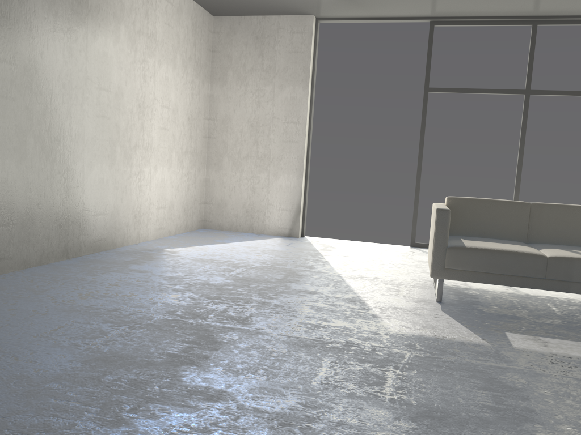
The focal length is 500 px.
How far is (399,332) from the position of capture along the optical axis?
249cm

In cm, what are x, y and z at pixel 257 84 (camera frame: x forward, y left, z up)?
(579, 38, 153)

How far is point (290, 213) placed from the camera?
581 cm

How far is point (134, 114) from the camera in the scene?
444cm

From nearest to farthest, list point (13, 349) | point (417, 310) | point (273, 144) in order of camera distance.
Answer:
point (13, 349) < point (417, 310) < point (273, 144)

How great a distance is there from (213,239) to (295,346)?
3.15 meters

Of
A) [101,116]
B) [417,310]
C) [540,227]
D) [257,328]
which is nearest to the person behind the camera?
[257,328]

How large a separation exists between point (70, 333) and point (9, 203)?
1.41 m

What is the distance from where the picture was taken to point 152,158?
15.8 ft

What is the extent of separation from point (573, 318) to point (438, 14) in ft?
11.7

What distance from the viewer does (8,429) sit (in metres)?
1.39

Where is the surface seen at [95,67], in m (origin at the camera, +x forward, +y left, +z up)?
(3.86, 1.50, 1.16)

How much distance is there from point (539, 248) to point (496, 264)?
443 mm

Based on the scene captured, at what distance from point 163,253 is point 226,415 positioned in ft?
9.37

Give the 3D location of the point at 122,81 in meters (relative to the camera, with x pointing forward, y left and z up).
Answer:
(4.23, 1.41, 1.15)

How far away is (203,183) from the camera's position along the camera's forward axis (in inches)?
236

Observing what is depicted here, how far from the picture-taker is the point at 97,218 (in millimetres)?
4057

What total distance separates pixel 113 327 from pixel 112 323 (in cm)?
5

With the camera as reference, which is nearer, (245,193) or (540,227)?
(540,227)

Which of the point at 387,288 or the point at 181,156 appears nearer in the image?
the point at 387,288

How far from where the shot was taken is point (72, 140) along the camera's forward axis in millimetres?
3685

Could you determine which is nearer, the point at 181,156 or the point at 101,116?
the point at 101,116

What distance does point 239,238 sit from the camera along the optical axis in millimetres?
5424
